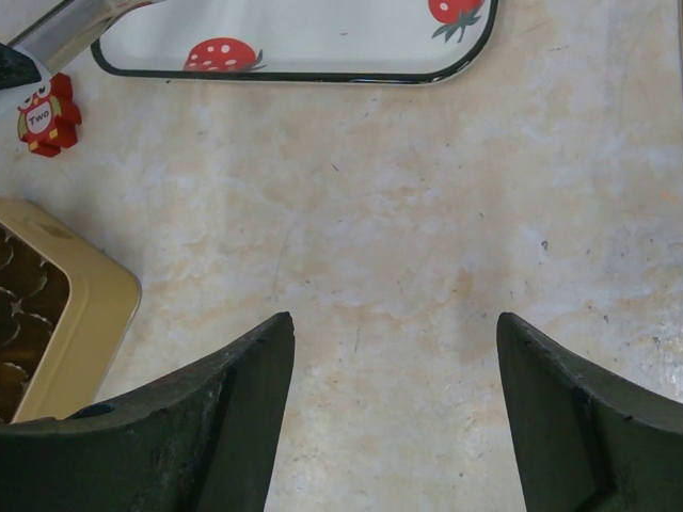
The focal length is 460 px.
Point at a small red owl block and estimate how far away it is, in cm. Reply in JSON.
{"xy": [50, 114], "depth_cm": 40.4}
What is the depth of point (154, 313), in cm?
37.3
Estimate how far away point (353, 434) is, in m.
0.314
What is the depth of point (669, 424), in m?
0.066
